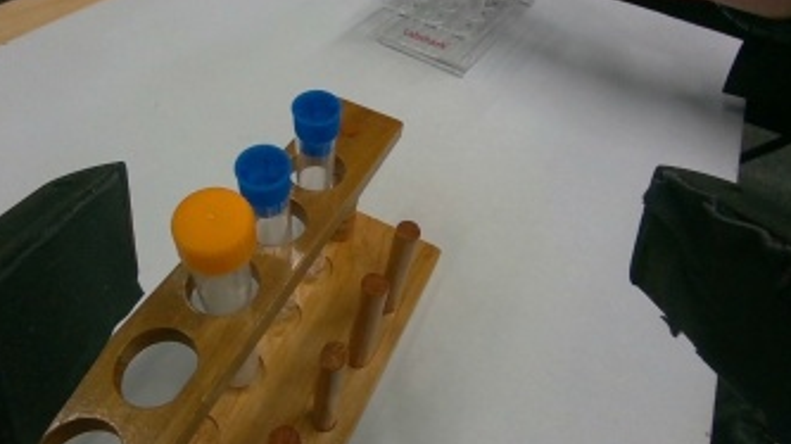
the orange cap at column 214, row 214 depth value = 13 centimeters
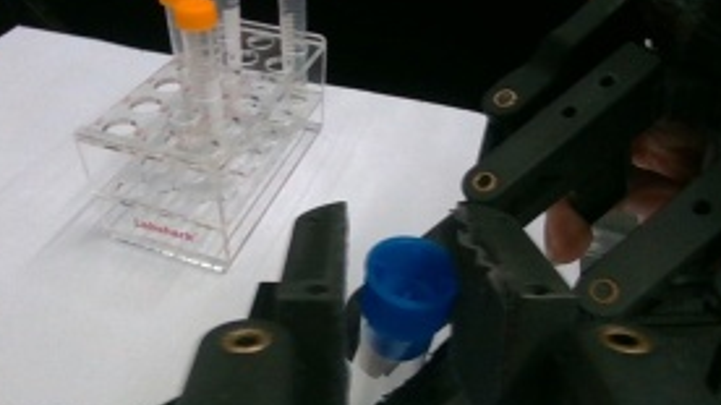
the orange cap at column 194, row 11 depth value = 28 centimeters
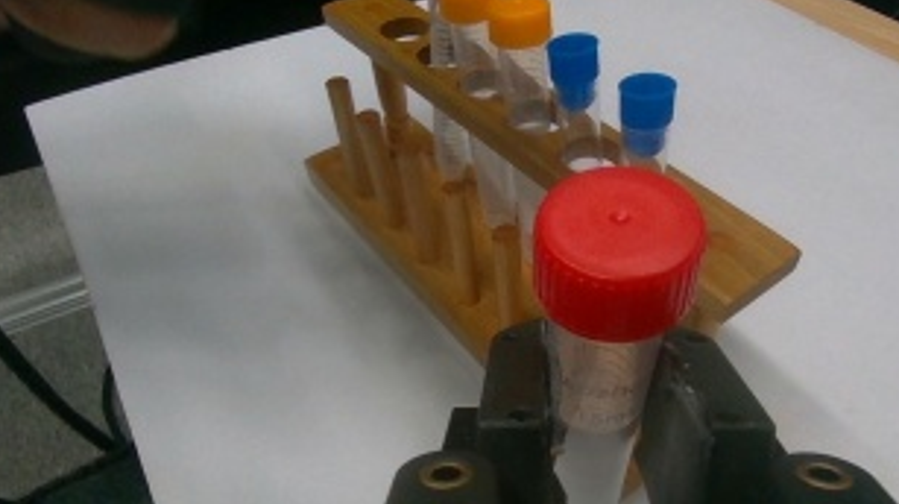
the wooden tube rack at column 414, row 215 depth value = 26 centimeters
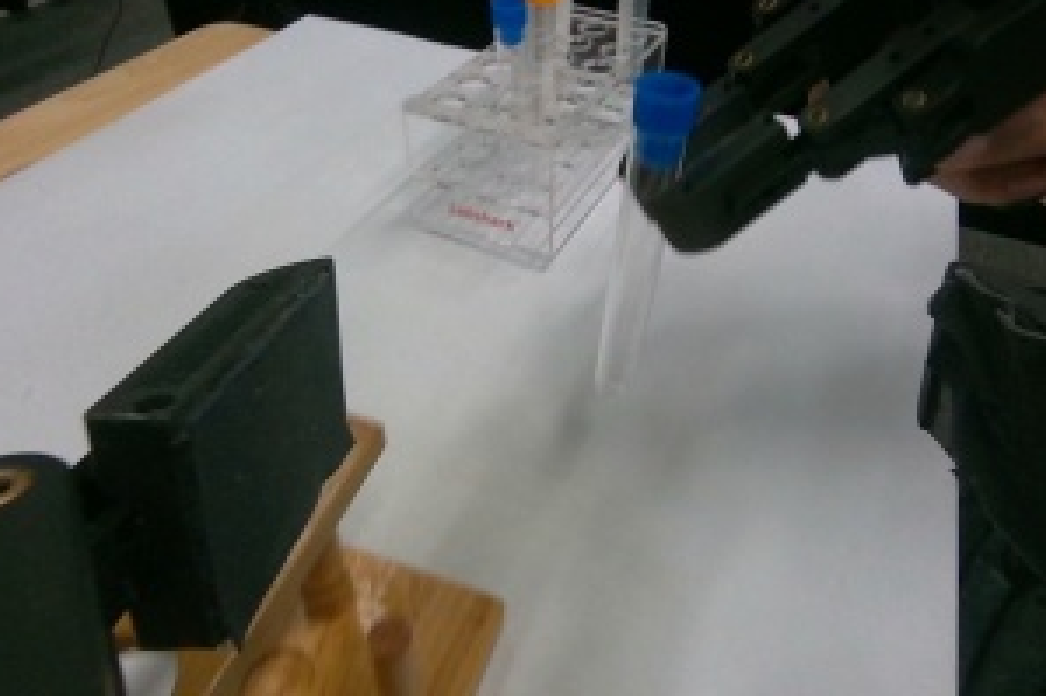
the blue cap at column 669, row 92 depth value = 18 centimeters
